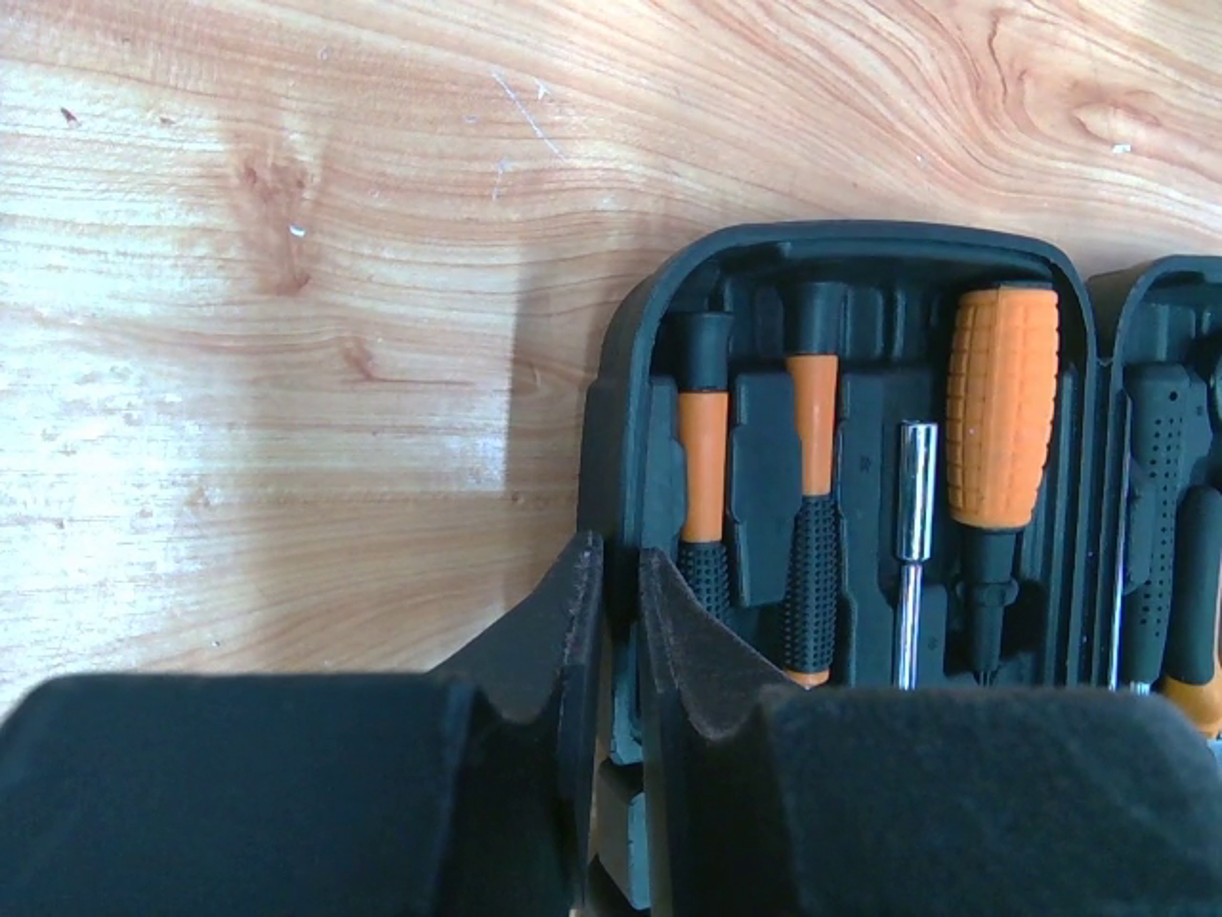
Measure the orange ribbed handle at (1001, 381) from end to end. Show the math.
Real span ≈ 6.2 cm
Edge pixels: (991, 528), (1009, 286)
Span in the image = √((1009 − 991)² + (528 − 286)²) = 243 px
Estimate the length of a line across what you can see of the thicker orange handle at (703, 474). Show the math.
Real span ≈ 3.1 cm
Edge pixels: (703, 392), (703, 541)
Span in the image = 541 − 392 = 149 px
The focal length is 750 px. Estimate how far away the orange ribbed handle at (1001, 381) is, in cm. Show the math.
Distance = focal length × real span ÷ span in the image = 750 × 6.2 ÷ 243 = 19.1 cm
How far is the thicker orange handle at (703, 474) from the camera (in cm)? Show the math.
Distance = focal length × real span ÷ span in the image = 750 × 3.1 ÷ 149 = 15.6 cm
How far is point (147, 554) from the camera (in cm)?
13.4
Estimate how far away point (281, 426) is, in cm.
14.2
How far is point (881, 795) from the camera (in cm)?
3.1
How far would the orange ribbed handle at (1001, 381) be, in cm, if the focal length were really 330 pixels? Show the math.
Distance = focal length × real span ÷ span in the image = 330 × 6.2 ÷ 243 = 8.4 cm
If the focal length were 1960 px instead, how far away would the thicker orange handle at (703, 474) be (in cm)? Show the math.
Distance = focal length × real span ÷ span in the image = 1960 × 3.1 ÷ 149 = 40.8 cm
